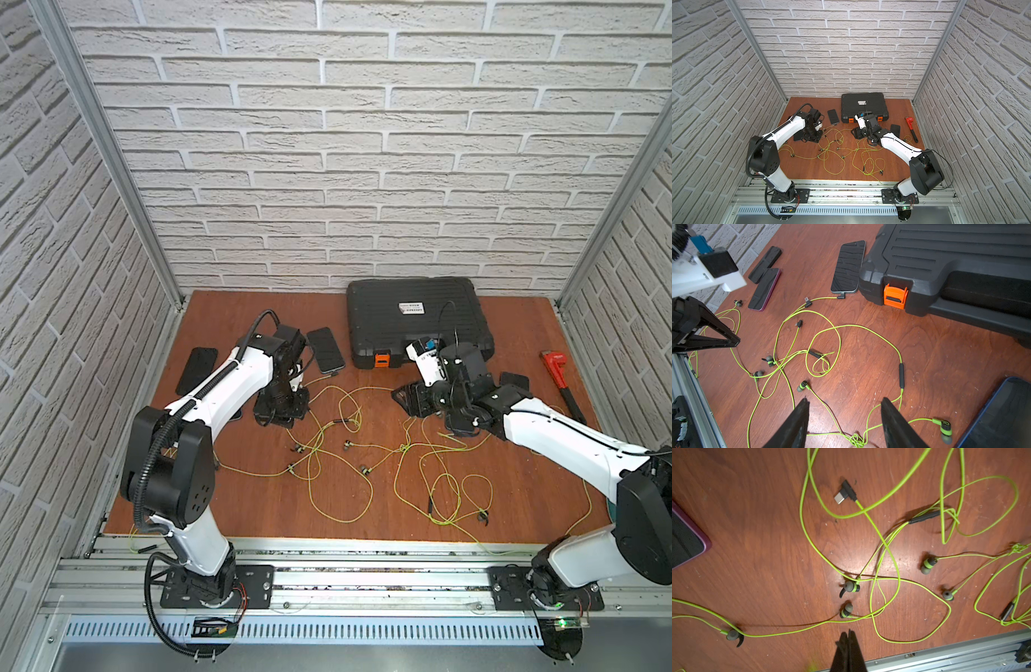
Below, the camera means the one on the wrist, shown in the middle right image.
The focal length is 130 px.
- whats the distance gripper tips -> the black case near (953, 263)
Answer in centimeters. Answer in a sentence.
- The separation between the fingertips and the black case near (953, 263) measures 20.4 centimeters.
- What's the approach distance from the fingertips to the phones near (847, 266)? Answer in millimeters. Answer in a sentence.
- Looking down the gripper's axis, the fingertips are behind the phones near (847, 266) by 285 millimeters.
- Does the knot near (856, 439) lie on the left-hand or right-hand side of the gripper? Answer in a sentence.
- From the hand's current position, the knot near (856, 439) is to the right.
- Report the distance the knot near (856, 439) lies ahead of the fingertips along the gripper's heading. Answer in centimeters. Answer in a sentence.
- Projected onto the approach axis, the distance from the fingertips to the knot near (856, 439) comes to 4.4 centimeters.
